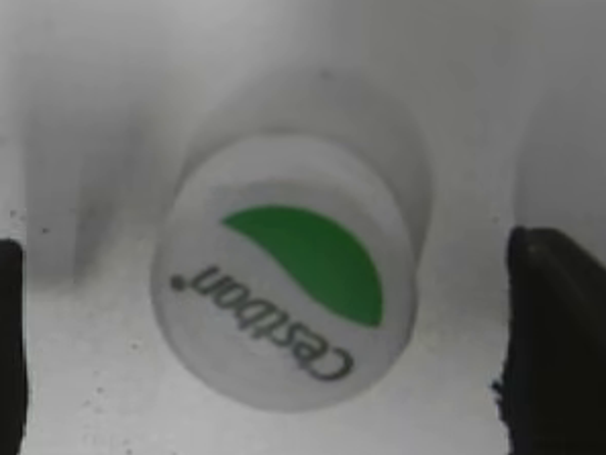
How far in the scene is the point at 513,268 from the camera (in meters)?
0.12

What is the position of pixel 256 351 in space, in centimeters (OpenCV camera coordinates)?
(-0.5, 1.4, 11.5)

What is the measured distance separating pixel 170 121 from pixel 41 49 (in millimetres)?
17

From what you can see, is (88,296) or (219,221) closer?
(219,221)

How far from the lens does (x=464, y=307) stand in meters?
0.13

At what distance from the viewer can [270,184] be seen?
4.24 inches

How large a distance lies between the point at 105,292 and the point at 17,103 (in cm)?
2.7

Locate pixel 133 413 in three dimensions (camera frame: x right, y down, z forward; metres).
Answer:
(-0.022, 0.024, 0.136)

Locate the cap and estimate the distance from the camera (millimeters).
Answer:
[284, 266], 110 millimeters

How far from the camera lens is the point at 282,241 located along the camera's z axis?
0.11m

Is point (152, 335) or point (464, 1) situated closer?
point (464, 1)

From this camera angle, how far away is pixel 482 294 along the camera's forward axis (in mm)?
125

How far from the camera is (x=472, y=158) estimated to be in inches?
4.64

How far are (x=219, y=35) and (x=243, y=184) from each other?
0.02m

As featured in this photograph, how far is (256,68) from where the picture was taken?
0.378 feet

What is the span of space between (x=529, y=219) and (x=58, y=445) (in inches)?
2.75

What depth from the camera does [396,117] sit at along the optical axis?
11.6 cm
